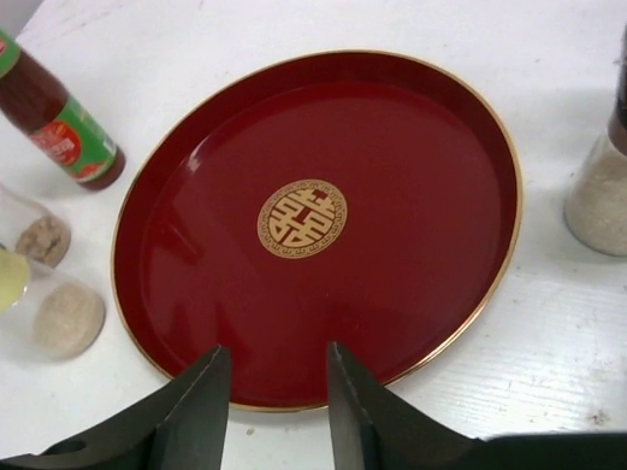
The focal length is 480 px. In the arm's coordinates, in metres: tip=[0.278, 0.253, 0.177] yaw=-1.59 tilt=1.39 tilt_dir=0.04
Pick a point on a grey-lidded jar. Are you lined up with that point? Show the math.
Grey-lidded jar: pixel (621, 204)
Spot straight below the gripper: (368, 447)
Offset right in the image ≈ 0.154 m
Offset up in the image ≈ 0.104 m
Image right, in the arm's axes = (cos(yaw), sin(yaw)) = (cos(-1.59), sin(-1.59)) = (-0.019, -1.000)
Image up, in the arm's axes = (-sin(yaw), cos(yaw)) = (1.000, -0.019)
Move = offset right · image right + offset up · image up = 0.154 · (-0.019, -1.000) + 0.104 · (1.000, -0.019) = (0.101, -0.156) m
Target = tip + move = (0.278, 0.253) + (0.101, -0.156) = (0.379, 0.097) m
Distance to move = √(0.101² + (-0.156)²) = 0.186 m
Lined up (within 0.02 m)? 0.186 ≥ 0.02, so no
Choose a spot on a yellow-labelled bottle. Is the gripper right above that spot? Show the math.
Yellow-labelled bottle: pixel (35, 301)
Spot straight below the gripper: (368, 447)
Offset right in the image ≈ -0.208 m
Offset up in the image ≈ 0.098 m
Image right, in the arm's axes = (cos(yaw), sin(yaw)) = (cos(-1.59), sin(-1.59)) = (-0.019, -1.000)
Image up, in the arm's axes = (-sin(yaw), cos(yaw)) = (1.000, -0.019)
Move = offset right · image right + offset up · image up = -0.208 · (-0.019, -1.000) + 0.098 · (1.000, -0.019) = (0.102, 0.206) m
Target = tip + move = (0.278, 0.253) + (0.102, 0.206) = (0.380, 0.459) m
Distance to move = √(0.102² + 0.206²) = 0.230 m
Lined up (within 0.02 m)? 0.230 ≥ 0.02, so no
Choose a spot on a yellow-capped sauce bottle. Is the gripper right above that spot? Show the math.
Yellow-capped sauce bottle: pixel (24, 90)
Spot straight below the gripper: (368, 447)
Offset right in the image ≈ -0.218 m
Offset up in the image ≈ 0.255 m
Image right, in the arm's axes = (cos(yaw), sin(yaw)) = (cos(-1.59), sin(-1.59)) = (-0.019, -1.000)
Image up, in the arm's axes = (-sin(yaw), cos(yaw)) = (1.000, -0.019)
Move = offset right · image right + offset up · image up = -0.218 · (-0.019, -1.000) + 0.255 · (1.000, -0.019) = (0.259, 0.213) m
Target = tip + move = (0.278, 0.253) + (0.259, 0.213) = (0.537, 0.466) m
Distance to move = √(0.259² + 0.213²) = 0.335 m
Lined up (within 0.02 m)? 0.335 ≥ 0.02, so no
